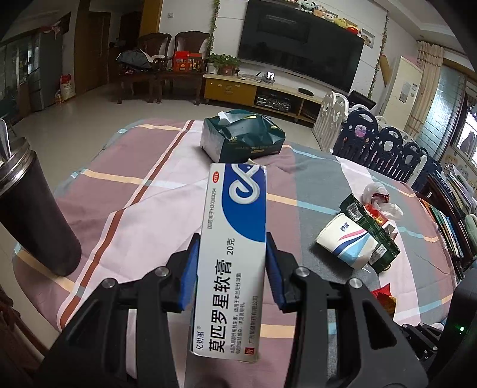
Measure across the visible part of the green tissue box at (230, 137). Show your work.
Physical size ≈ 16.9 cm
Edge pixels: (200, 143), (279, 128)
Size in pixels = sqrt((279 - 200)^2 + (143 - 128)^2) = 80 px
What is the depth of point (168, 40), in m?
1.84
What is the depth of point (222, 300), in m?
0.09
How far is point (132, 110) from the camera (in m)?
1.83
